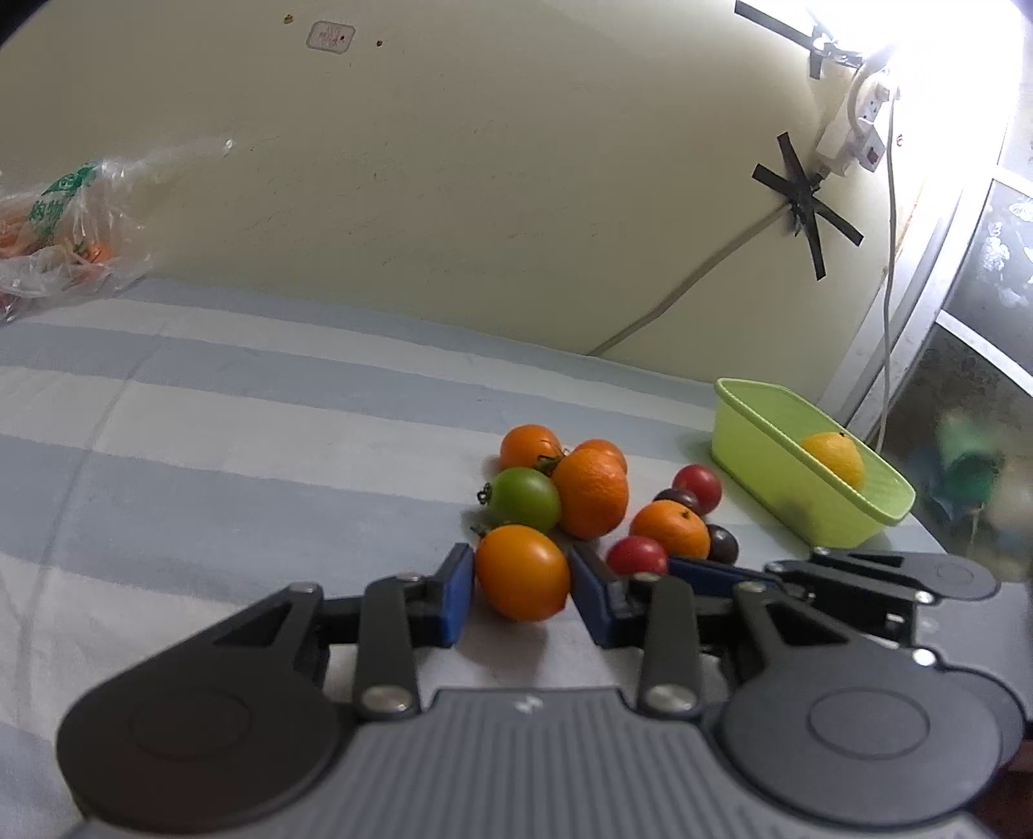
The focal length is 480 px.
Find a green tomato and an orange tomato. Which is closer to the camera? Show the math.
Green tomato: at (521, 496), depth: about 18.6 cm
Orange tomato: at (525, 444), depth: about 22.2 cm
Compare the depths: 18.6 < 22.2
Closer to the camera: green tomato
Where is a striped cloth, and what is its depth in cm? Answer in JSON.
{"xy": [199, 450], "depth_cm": 16.8}
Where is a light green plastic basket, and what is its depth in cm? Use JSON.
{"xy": [762, 421], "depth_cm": 28.9}
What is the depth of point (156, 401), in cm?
17.8
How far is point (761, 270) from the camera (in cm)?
47.7
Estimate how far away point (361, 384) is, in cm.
26.1
